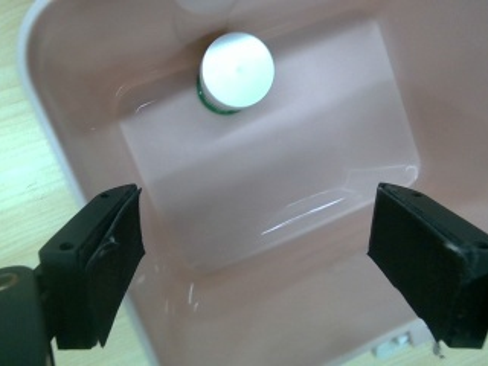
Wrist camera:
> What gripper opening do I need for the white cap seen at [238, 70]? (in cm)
4.1 centimetres.
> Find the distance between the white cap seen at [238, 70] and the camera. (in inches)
7.1 inches.
